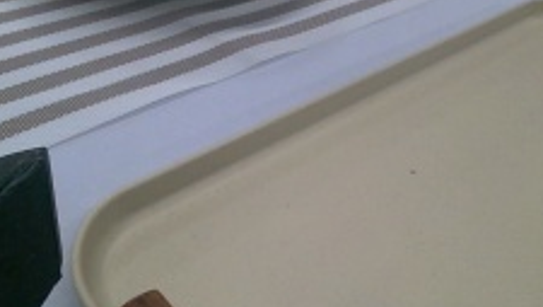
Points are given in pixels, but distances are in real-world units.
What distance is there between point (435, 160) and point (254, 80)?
98 millimetres

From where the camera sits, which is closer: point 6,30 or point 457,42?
point 6,30

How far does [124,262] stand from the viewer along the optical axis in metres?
0.177

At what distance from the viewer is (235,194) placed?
20.6 centimetres

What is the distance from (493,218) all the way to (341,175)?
66 mm

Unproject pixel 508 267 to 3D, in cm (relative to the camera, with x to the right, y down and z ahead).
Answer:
(9.1, 4.4, 20.3)

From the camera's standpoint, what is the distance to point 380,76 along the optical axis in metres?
0.270

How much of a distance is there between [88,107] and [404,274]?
0.154 metres

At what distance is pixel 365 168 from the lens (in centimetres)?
23.1

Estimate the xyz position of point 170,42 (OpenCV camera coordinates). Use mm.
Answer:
(-56, -61, 288)

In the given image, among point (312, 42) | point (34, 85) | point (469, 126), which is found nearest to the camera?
point (34, 85)

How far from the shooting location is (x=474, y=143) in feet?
0.841

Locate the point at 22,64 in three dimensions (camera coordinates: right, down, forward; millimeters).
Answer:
(-123, -44, 255)

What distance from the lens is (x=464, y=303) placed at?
18.8 cm

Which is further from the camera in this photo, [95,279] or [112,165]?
[112,165]

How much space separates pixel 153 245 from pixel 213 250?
21 mm

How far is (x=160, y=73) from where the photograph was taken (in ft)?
0.870

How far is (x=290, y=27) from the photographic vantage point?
32.0cm

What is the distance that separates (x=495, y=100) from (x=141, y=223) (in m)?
0.204

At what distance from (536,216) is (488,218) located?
24 millimetres

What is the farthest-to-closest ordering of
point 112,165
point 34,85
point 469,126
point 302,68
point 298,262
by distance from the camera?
point 302,68
point 469,126
point 34,85
point 112,165
point 298,262

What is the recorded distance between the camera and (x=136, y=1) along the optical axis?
317 millimetres

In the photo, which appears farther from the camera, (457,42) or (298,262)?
(457,42)
